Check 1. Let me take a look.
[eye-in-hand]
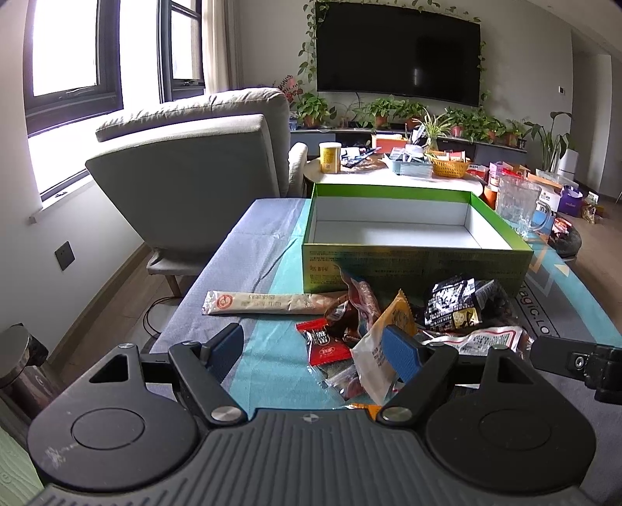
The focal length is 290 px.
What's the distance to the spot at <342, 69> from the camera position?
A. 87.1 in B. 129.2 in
A
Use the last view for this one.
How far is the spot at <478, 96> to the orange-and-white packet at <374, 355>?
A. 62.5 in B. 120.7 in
B
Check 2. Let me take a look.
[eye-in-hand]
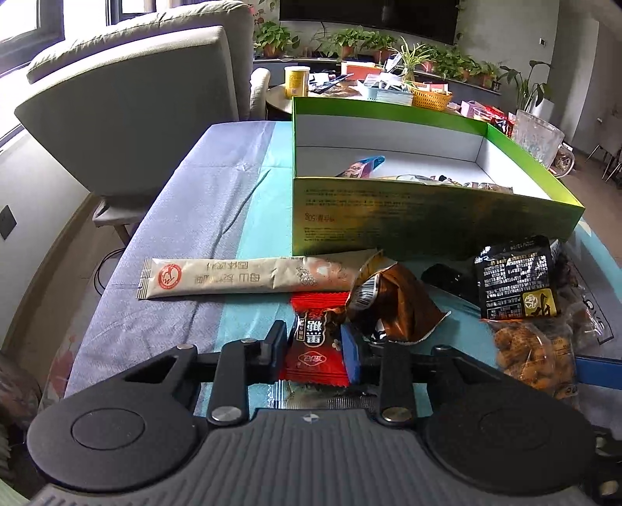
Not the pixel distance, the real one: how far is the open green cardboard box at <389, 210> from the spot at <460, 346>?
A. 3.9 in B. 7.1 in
A
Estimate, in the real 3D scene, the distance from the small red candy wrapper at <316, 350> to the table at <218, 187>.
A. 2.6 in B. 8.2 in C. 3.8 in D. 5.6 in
B
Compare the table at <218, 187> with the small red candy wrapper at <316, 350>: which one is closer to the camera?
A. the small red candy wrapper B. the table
A
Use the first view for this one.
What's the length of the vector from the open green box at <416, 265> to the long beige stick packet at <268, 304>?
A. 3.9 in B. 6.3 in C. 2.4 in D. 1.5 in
B
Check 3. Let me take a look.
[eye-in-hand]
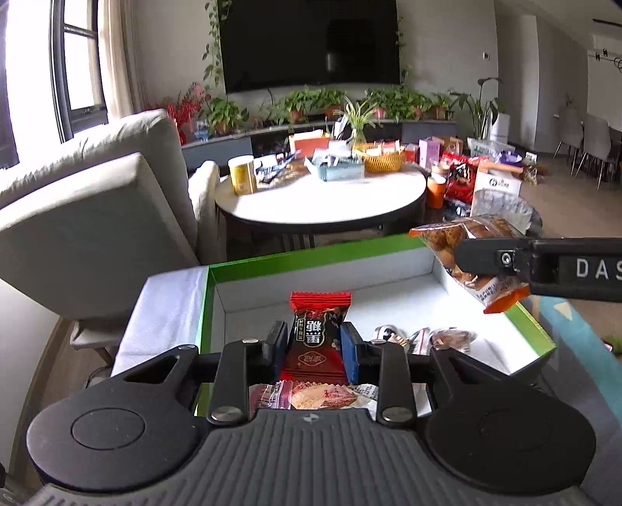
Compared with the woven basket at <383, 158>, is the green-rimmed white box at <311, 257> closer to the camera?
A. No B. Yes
B
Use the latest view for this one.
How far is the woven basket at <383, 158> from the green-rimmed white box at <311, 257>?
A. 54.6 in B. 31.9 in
B
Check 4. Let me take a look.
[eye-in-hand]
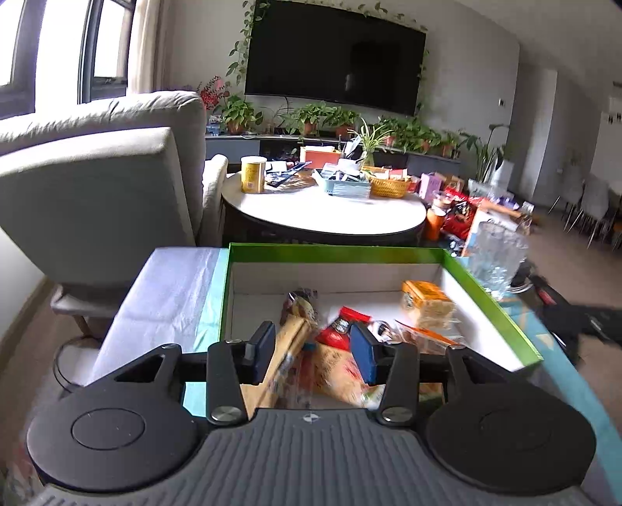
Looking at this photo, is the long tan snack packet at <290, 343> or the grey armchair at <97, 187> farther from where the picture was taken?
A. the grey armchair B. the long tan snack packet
A
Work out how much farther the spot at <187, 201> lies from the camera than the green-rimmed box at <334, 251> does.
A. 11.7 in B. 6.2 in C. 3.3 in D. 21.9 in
A
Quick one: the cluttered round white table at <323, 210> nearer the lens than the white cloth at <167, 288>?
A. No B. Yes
A
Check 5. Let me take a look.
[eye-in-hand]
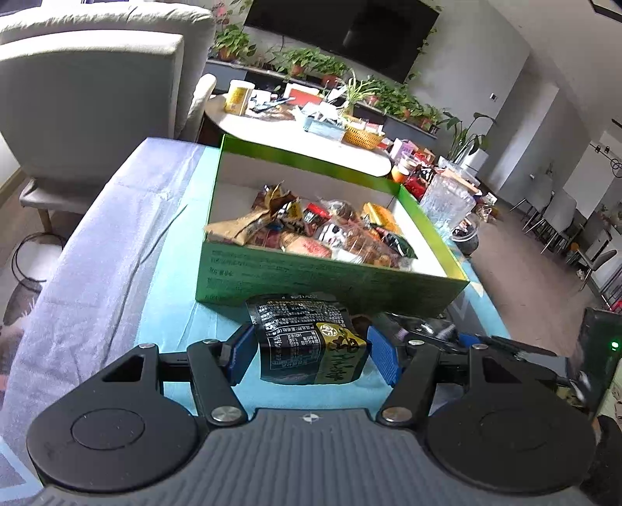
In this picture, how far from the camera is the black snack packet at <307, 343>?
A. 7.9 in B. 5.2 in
B
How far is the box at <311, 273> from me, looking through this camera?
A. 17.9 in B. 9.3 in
B
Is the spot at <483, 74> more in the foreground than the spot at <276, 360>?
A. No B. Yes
A
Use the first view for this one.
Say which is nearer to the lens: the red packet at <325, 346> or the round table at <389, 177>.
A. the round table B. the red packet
B
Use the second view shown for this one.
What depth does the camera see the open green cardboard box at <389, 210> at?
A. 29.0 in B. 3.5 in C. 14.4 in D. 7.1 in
D
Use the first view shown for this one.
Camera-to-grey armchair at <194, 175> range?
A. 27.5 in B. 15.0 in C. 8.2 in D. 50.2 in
A
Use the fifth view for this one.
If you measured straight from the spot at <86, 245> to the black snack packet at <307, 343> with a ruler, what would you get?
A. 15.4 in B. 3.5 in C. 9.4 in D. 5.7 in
C
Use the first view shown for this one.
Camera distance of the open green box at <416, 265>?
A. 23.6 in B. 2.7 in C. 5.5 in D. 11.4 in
D
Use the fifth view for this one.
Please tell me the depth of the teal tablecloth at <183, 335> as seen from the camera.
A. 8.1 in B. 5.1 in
A
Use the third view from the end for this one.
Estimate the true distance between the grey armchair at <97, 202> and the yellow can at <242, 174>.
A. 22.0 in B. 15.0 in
A
